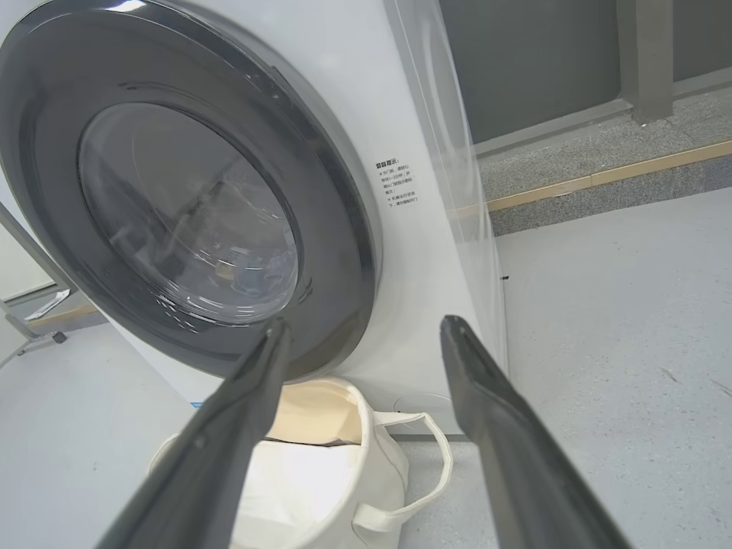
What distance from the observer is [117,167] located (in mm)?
465

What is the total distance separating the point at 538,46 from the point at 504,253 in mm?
626

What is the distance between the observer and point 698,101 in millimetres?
1019

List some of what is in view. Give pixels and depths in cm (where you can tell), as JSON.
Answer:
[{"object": "door", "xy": [32, 152], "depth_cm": 42.1}, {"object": "cream basket", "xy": [329, 502]}]

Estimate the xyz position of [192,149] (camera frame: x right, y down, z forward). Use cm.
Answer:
(-19.4, -14.0, 41.5)

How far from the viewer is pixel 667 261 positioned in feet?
2.508

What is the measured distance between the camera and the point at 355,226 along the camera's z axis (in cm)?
35.7

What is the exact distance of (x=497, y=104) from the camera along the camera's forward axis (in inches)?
46.80

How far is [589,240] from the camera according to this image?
0.914m

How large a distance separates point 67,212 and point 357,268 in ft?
1.349

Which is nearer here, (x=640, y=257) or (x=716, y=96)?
(x=640, y=257)

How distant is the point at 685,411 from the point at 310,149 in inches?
24.60

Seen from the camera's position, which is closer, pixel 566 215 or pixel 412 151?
pixel 412 151

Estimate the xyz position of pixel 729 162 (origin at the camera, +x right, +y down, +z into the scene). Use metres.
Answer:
(0.839, -0.259, 0.834)

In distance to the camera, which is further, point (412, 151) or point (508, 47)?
point (508, 47)

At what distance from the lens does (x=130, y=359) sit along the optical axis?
1404 millimetres

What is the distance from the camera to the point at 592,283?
79.7 centimetres

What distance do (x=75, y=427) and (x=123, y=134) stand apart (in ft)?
3.842
